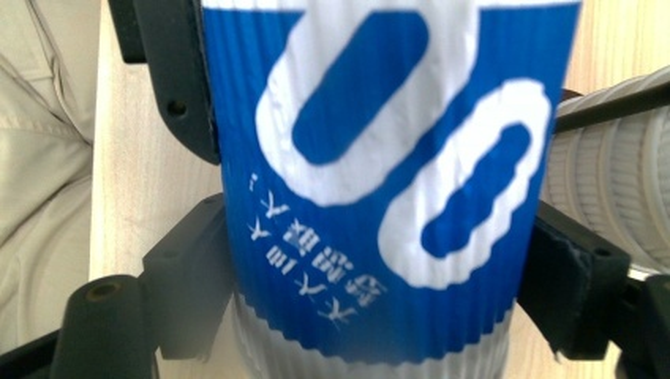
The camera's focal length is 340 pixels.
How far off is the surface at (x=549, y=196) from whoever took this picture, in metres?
0.145 metres

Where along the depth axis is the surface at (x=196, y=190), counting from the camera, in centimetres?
19.3 centimetres

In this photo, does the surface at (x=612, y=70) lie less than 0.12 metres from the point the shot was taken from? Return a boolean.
False

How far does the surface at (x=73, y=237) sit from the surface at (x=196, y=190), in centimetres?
14.2 centimetres

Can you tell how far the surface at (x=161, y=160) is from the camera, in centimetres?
19.1 centimetres

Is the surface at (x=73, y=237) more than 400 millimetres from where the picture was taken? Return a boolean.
False

